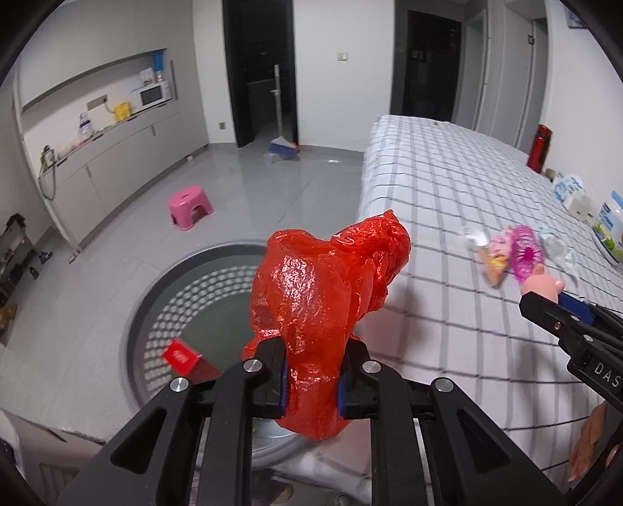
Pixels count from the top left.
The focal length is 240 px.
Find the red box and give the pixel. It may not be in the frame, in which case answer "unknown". 181,356
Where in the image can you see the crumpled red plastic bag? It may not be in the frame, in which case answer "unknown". 323,296
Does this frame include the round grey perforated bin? Yes.
